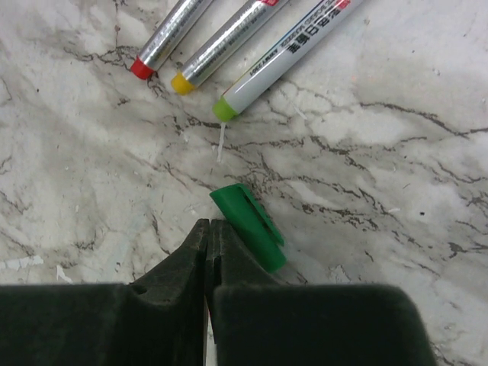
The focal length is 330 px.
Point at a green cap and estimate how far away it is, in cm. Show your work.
Position in the image: (245, 213)
Edge pixels: (225, 187), (282, 265)
Size in the image = sqrt((282 - 225)**2 + (265 - 187)**2) = 97 px
True size ~ 4.0 cm
Distance from the camera = focal length * true size / size in the image = 330 * 4.0 / 97 = 13.6 cm
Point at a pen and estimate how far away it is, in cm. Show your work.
Position in the image: (327, 20)
Edge pixels: (276, 43), (294, 64)
Size in the image = sqrt((294 - 276)**2 + (64 - 43)**2) = 28 px
True size ~ 1.0 cm
Distance from the camera = focal length * true size / size in the image = 330 * 1.0 / 28 = 11.8 cm
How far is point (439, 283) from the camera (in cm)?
12.2
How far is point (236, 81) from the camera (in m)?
0.134
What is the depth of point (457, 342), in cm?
12.2
